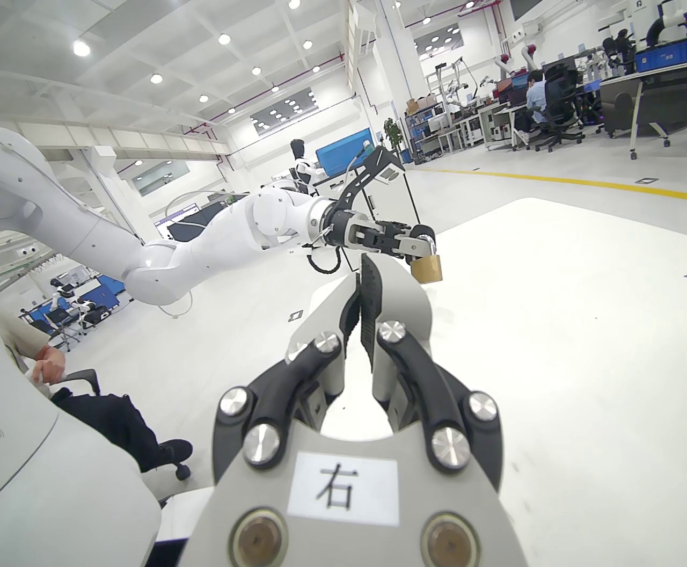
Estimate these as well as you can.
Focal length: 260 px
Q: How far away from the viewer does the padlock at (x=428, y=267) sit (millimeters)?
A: The padlock at (x=428, y=267) sits about 328 mm away.
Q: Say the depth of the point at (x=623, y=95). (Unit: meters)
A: Approximately 2.317 m.
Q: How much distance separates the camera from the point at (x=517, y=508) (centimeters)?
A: Close to 16.5 cm.
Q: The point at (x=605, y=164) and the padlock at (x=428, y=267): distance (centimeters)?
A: They're about 310.9 cm apart.
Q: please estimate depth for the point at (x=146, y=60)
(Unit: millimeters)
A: 3498 mm or so.
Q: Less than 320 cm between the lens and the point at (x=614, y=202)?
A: Yes
